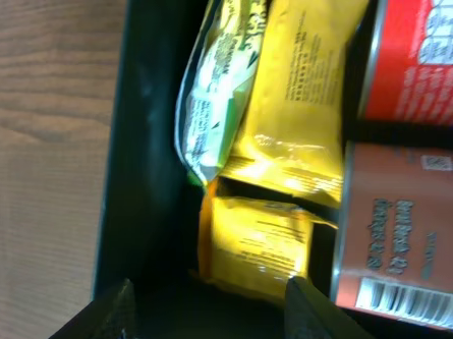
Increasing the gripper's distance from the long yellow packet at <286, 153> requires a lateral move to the left.
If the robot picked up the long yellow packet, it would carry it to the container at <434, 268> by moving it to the right in the frame.
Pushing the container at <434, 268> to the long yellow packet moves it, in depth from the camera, farther
